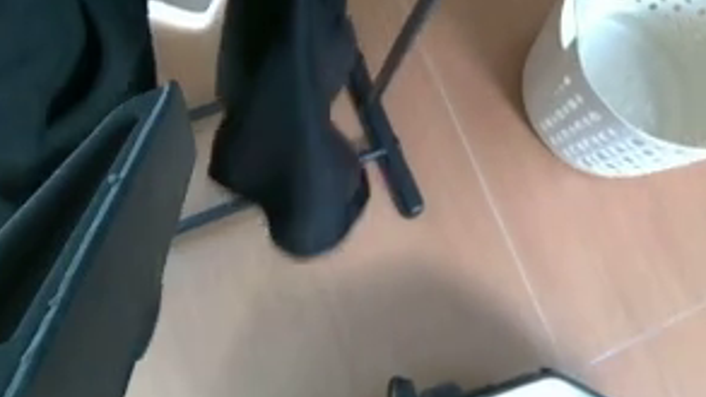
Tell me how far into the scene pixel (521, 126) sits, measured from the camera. Around 139 cm
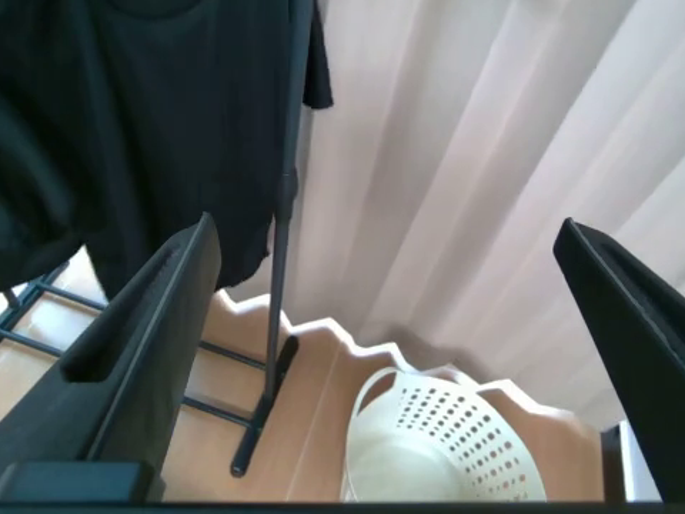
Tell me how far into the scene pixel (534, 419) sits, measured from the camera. Around 131 cm
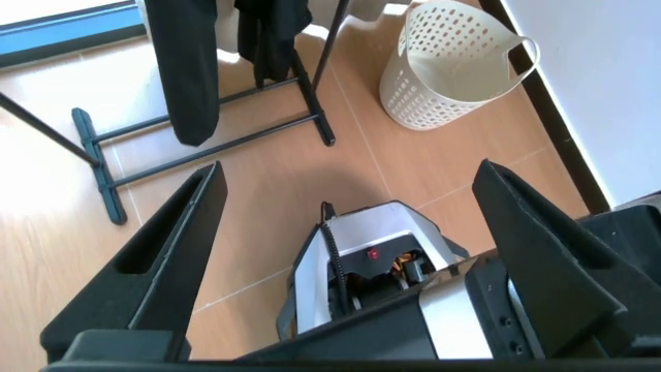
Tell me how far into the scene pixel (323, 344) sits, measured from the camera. Around 28 cm
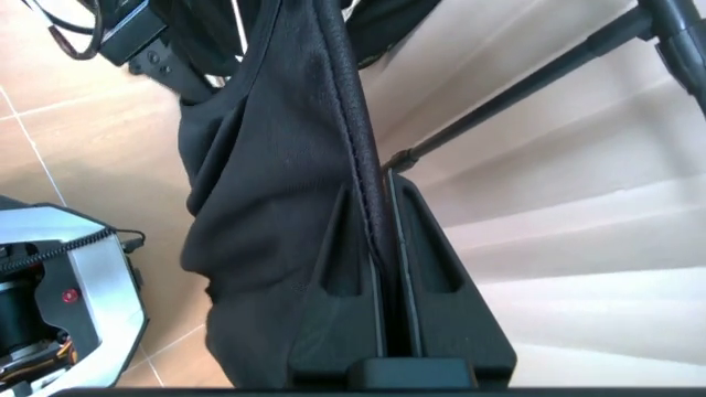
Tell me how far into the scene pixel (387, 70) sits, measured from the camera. Around 90 cm
